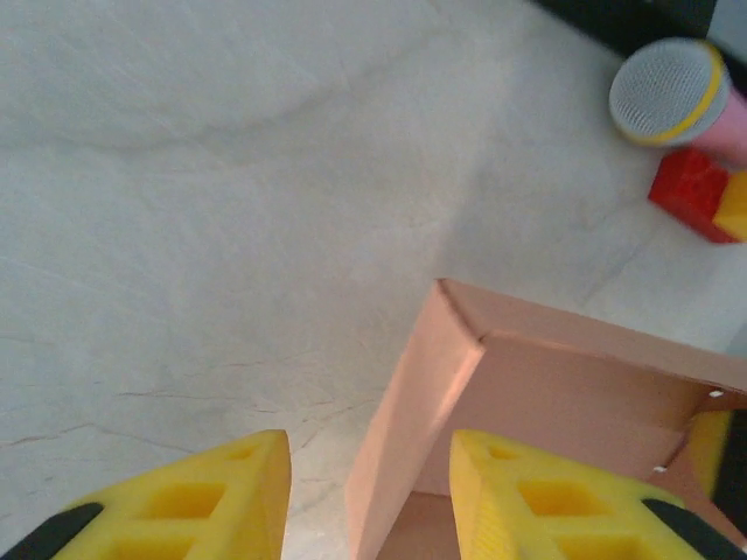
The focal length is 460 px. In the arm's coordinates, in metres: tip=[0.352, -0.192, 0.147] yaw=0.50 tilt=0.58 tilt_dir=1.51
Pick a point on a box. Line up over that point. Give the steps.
Box: pixel (592, 391)
Spot straight below the gripper: (279, 364)
Offset right in the picture ≈ 0.121 m
Offset up in the picture ≈ -0.009 m
Picture right, in the arm's axes = (cos(yaw), sin(yaw)) = (cos(0.50), sin(0.50)) = (0.878, 0.479)
Picture up, in the arm's axes = (-sin(yaw), cos(yaw)) = (-0.479, 0.878)
Move = offset right × picture right + offset up × picture up = 0.121 × (0.878, 0.479) + (-0.009) × (-0.479, 0.878) = (0.111, 0.050) m
Goal = tip + move = (0.352, -0.192) + (0.111, 0.050) = (0.463, -0.142) m
Distance to move = √(0.111² + 0.050²) = 0.122 m
Already lined up (within 0.02 m)? 0.122 ≥ 0.02, so no
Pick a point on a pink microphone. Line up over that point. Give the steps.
Pink microphone: pixel (672, 96)
Spot straight below the gripper: (279, 364)
Offset right in the picture ≈ 0.191 m
Offset up in the picture ≈ 0.131 m
Picture right, in the arm's axes = (cos(yaw), sin(yaw)) = (cos(0.50), sin(0.50)) = (0.878, 0.479)
Picture up, in the arm's axes = (-sin(yaw), cos(yaw)) = (-0.479, 0.878)
Move = offset right × picture right + offset up × picture up = 0.191 × (0.878, 0.479) + 0.131 × (-0.479, 0.878) = (0.105, 0.207) m
Goal = tip + move = (0.352, -0.192) + (0.105, 0.207) = (0.457, 0.015) m
Distance to move = √(0.105² + 0.207²) = 0.232 m
Already lined up (within 0.02 m)? 0.232 ≥ 0.02, so no
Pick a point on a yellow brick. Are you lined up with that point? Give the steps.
Yellow brick: pixel (730, 218)
Spot straight below the gripper: (279, 364)
Offset right in the picture ≈ 0.252 m
Offset up in the picture ≈ 0.074 m
Picture right, in the arm's axes = (cos(yaw), sin(yaw)) = (cos(0.50), sin(0.50)) = (0.878, 0.479)
Picture up, in the arm's axes = (-sin(yaw), cos(yaw)) = (-0.479, 0.878)
Move = offset right × picture right + offset up × picture up = 0.252 × (0.878, 0.479) + 0.074 × (-0.479, 0.878) = (0.186, 0.186) m
Goal = tip + move = (0.352, -0.192) + (0.186, 0.186) = (0.538, -0.006) m
Distance to move = √(0.186² + 0.186²) = 0.263 m
Lined up (within 0.02 m)? 0.263 ≥ 0.02, so no
